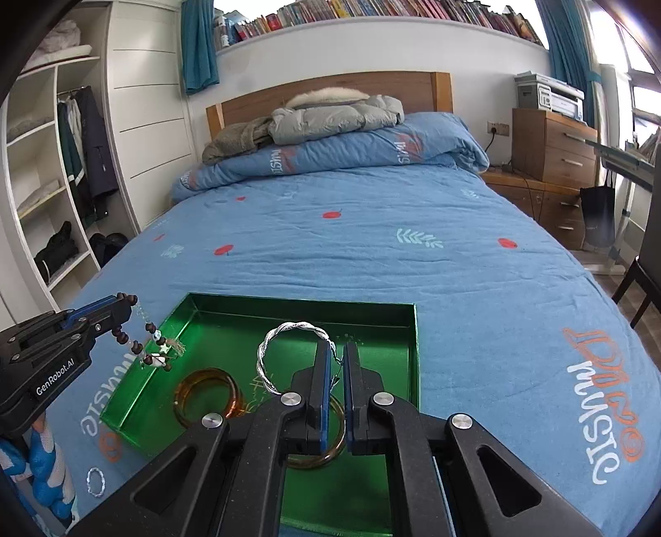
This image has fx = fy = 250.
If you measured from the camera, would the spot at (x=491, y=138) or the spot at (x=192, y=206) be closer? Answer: spot at (x=192, y=206)
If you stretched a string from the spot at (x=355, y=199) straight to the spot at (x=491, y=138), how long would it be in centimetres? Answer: 133.5
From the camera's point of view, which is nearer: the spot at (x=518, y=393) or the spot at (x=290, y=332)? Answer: spot at (x=518, y=393)
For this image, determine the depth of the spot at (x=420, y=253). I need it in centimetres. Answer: 40.8
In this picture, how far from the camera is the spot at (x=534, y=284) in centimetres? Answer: 30.3
